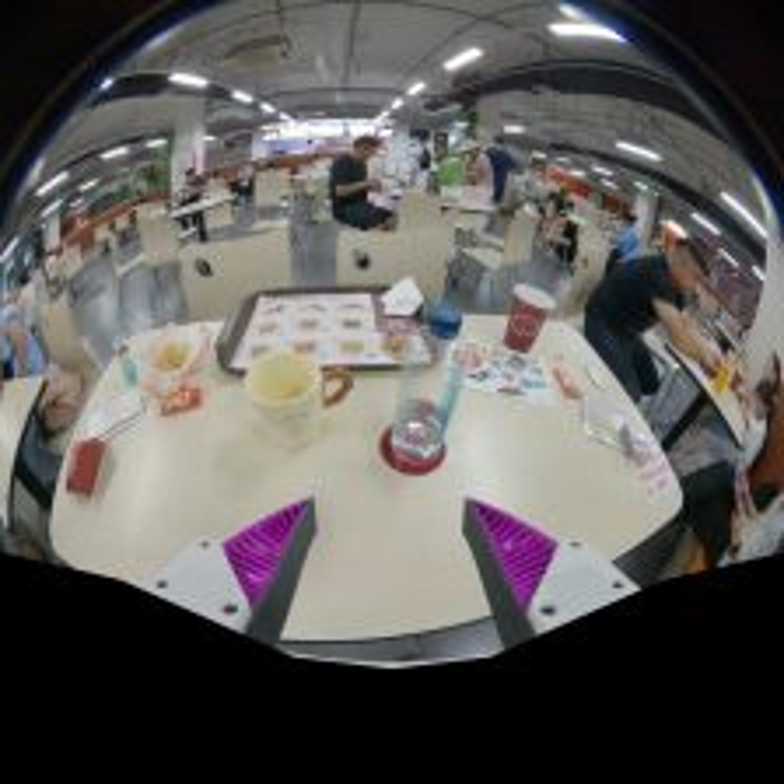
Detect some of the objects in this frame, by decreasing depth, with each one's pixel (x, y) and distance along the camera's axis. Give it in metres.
1. beige chair: [225, 215], 2.584 m
2. beige chair: [516, 253], 1.763 m
3. beige chair: [418, 211], 1.588 m
4. beige chair: [589, 267], 1.266 m
5. beige chair: [400, 253], 0.817 m
6. beige chair: [253, 264], 0.748 m
7. white napkin: [404, 299], 0.650 m
8. colorful sticker sheet: [320, 327], 0.583 m
9. colorful sticker sheet: [505, 372], 0.553 m
10. brown serving tray: [236, 327], 0.544 m
11. red paper cup: [530, 306], 0.527 m
12. food basket: [173, 355], 0.444 m
13. red sauce packet: [187, 397], 0.422 m
14. cream mug: [288, 397], 0.408 m
15. red round coaster: [390, 456], 0.396 m
16. clear water bottle: [435, 369], 0.280 m

